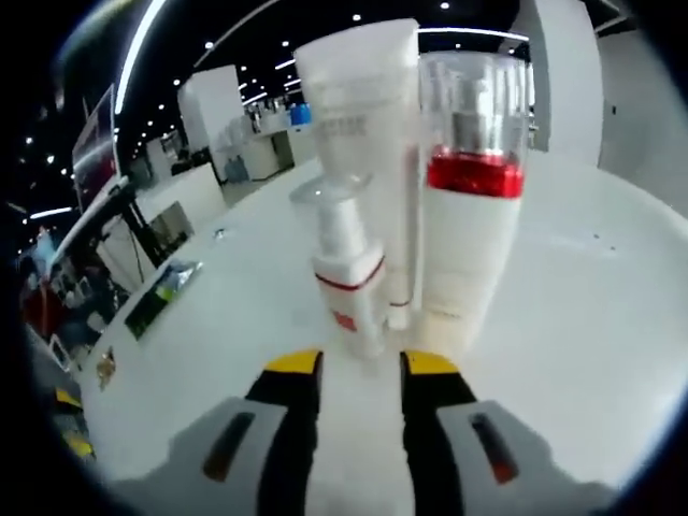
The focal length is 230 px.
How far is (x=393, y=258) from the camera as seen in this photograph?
118 mm

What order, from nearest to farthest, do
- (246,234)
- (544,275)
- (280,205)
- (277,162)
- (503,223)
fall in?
(503,223)
(544,275)
(246,234)
(280,205)
(277,162)

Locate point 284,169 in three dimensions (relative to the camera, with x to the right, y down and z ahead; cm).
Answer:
(-127.1, -139.9, 350.5)

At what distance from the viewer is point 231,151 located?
3312mm

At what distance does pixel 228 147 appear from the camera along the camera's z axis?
324.8 cm

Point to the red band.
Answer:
(474, 175)

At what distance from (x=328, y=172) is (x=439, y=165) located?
0.053 meters

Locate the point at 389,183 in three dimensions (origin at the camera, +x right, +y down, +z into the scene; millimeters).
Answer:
(13, -29, 92)

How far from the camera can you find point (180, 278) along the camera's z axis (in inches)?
10.04

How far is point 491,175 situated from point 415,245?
5.8 centimetres

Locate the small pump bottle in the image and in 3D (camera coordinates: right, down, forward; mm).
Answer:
[347,269], at (-5, 7, 95)

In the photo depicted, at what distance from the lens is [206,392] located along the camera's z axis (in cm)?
12.8

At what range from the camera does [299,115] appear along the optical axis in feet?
7.956

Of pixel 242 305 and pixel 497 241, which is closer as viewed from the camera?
pixel 497 241

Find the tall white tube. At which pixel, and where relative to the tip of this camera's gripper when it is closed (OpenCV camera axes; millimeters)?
(364,139), offset (-9, -102, -43)

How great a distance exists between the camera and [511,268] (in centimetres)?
18.9

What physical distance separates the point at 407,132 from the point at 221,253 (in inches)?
12.42

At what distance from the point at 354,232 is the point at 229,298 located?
198 mm

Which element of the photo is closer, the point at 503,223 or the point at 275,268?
the point at 503,223

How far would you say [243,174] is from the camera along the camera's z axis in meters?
3.504
